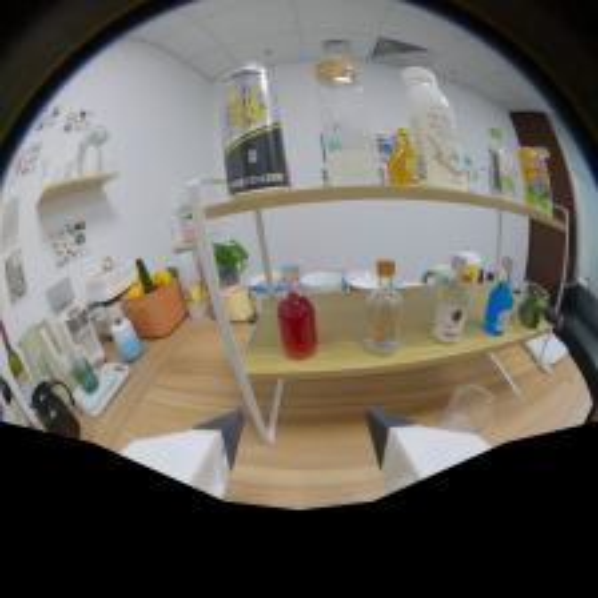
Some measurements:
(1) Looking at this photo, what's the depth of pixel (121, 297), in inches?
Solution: ~23.1 inches
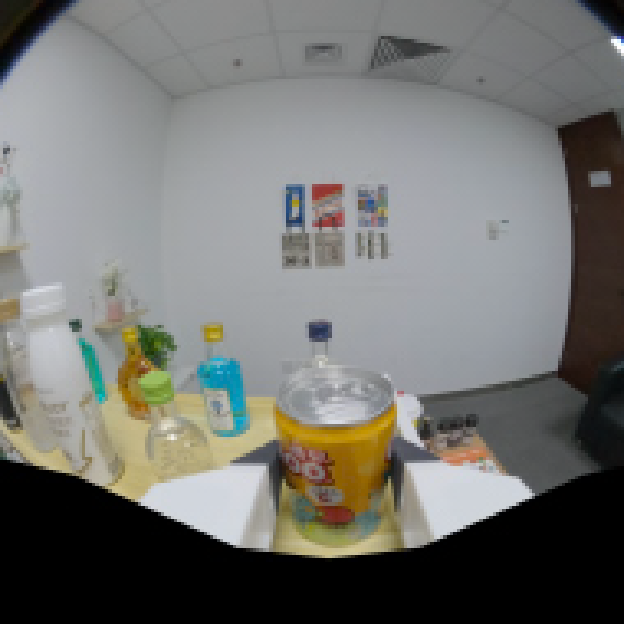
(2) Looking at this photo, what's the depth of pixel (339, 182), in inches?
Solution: ~69.9 inches
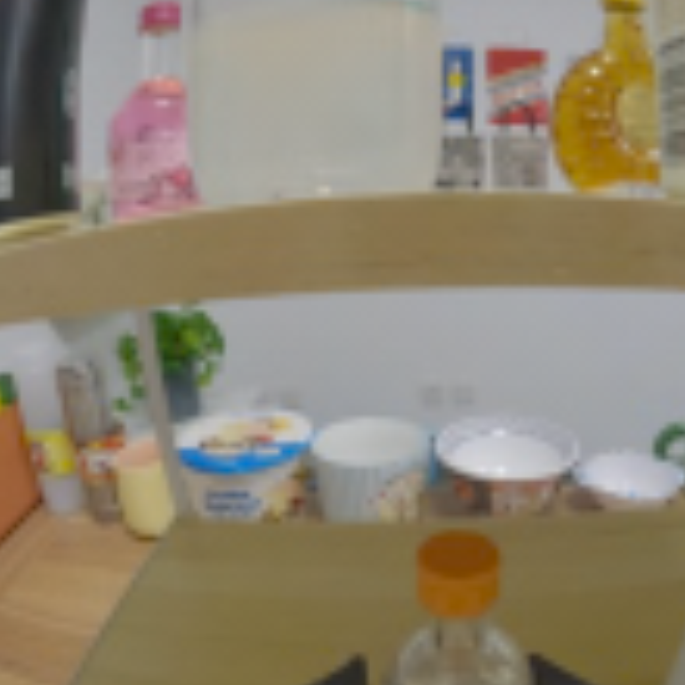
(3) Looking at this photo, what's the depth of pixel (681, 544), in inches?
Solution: ~9.0 inches
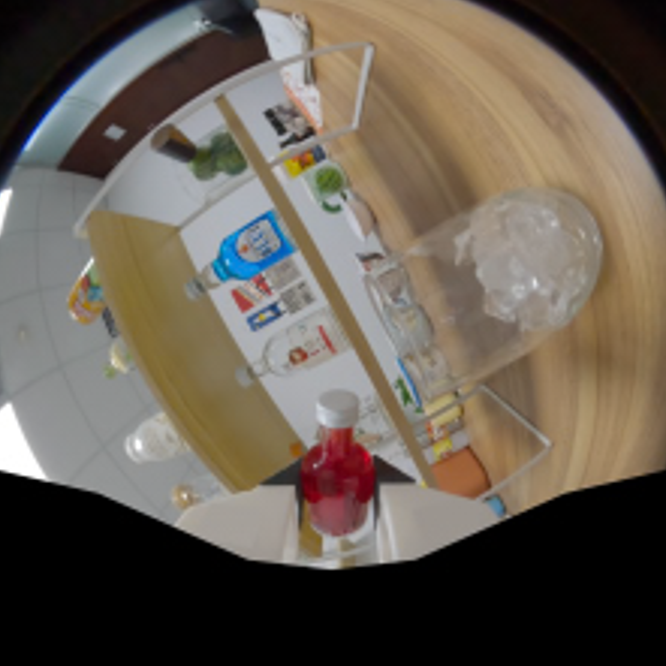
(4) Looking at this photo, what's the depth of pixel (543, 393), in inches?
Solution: ~8.3 inches
